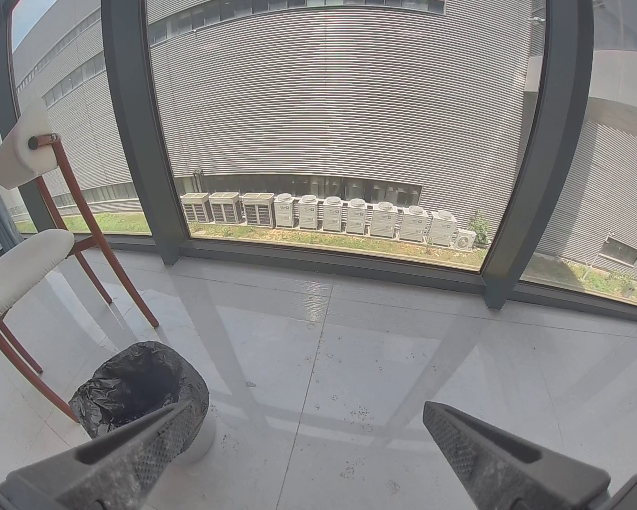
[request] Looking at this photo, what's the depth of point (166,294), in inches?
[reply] ~34.7 in.
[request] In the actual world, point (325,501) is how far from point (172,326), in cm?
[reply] ~71.9 cm.
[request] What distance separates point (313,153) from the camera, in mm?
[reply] ~851 mm.
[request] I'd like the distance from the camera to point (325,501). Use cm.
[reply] ~35.5 cm.
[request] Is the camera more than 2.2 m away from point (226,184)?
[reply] No.
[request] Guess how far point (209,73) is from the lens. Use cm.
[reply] ~72.6 cm.
